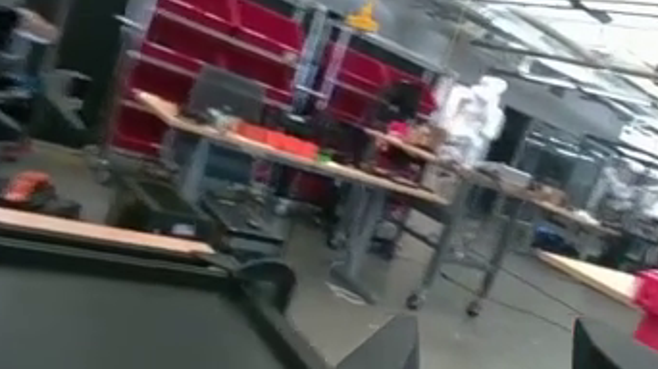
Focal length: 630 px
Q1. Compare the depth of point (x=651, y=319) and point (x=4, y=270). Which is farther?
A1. point (x=4, y=270)

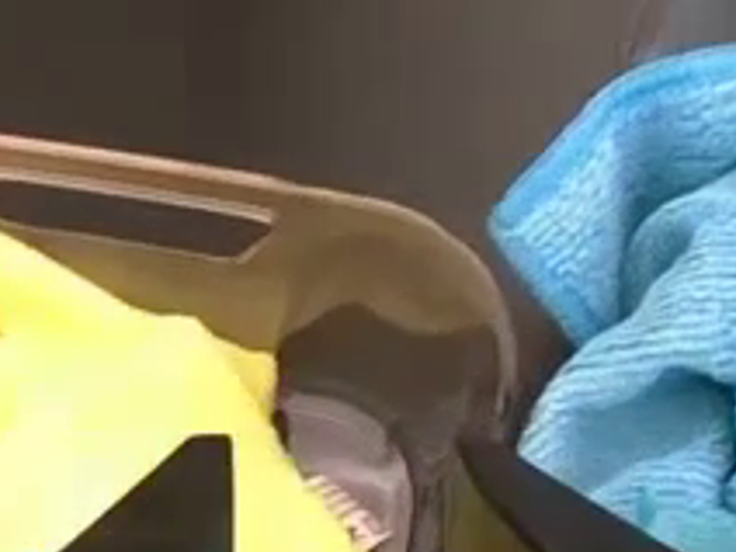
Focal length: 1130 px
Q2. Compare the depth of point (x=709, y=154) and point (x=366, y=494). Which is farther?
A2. point (x=366, y=494)

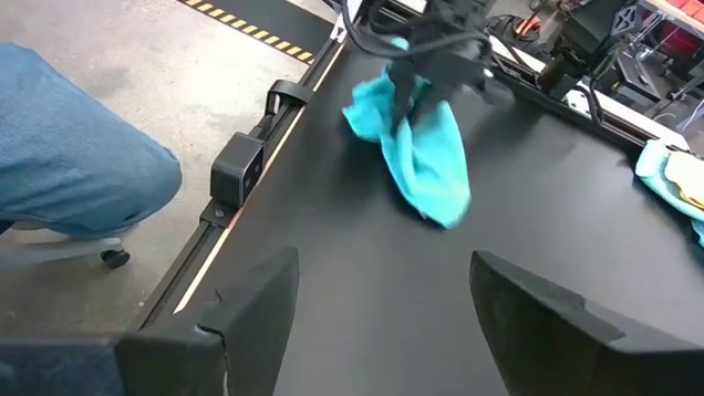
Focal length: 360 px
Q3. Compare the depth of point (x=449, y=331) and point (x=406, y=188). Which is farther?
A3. point (x=406, y=188)

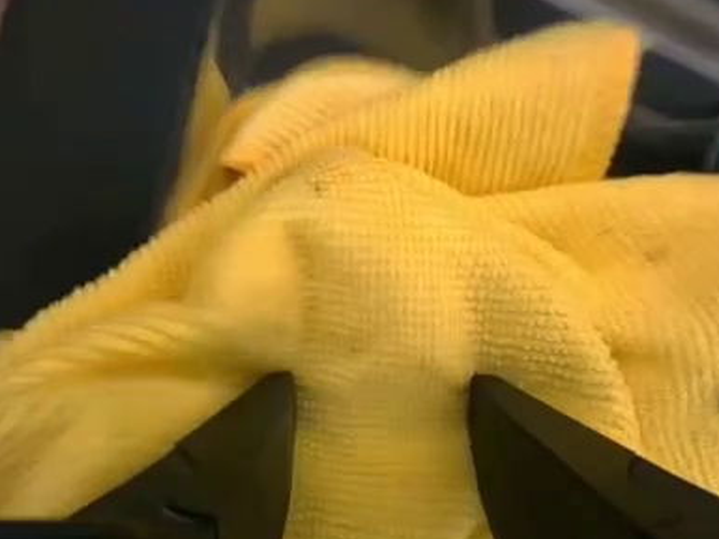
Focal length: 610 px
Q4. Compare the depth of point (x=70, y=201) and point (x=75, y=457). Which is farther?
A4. point (x=70, y=201)

